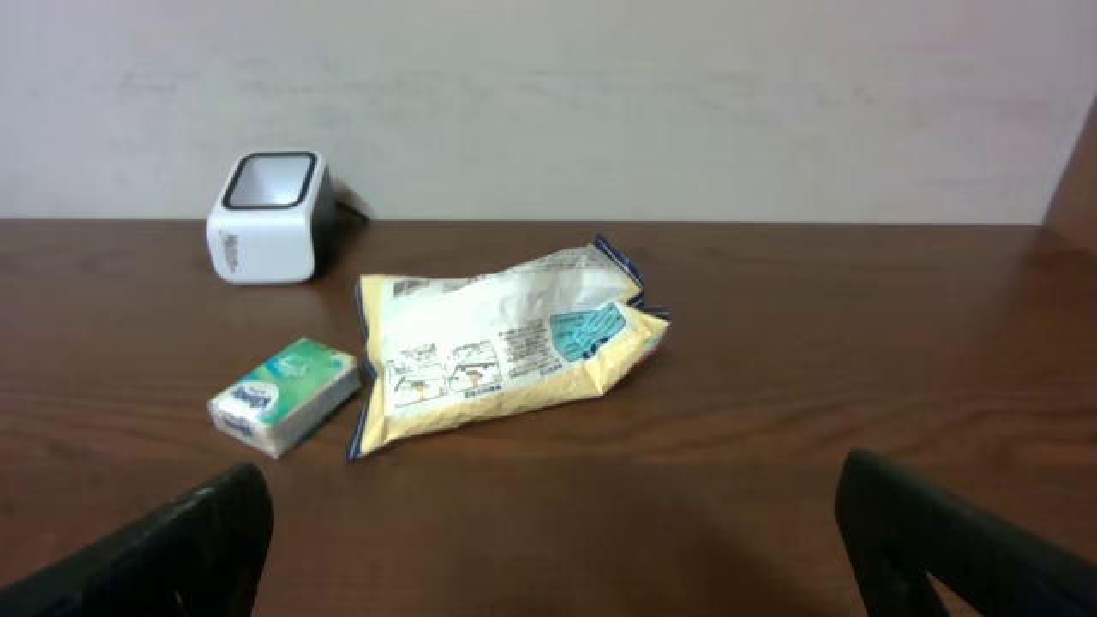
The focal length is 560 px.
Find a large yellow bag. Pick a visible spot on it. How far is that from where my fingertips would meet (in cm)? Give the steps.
Where the fingertips would meet: at (542, 510), depth ≈ 9.5 cm
Large yellow bag: at (511, 341), depth ≈ 33.2 cm
Ahead = object depth − fingertip depth = 33.2 − 9.5 = 23.7 cm
Right of the fingertips ≈ -1.9 cm
Down from the fingertips ≈ -1.4 cm
Straight-line distance = √(ahead² + right² + down²) = √(23.7² + (-1.9)² + (-1.4)²) = 23.8 cm
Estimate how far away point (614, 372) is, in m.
0.348
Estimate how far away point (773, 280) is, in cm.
49.1
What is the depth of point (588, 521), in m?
0.279
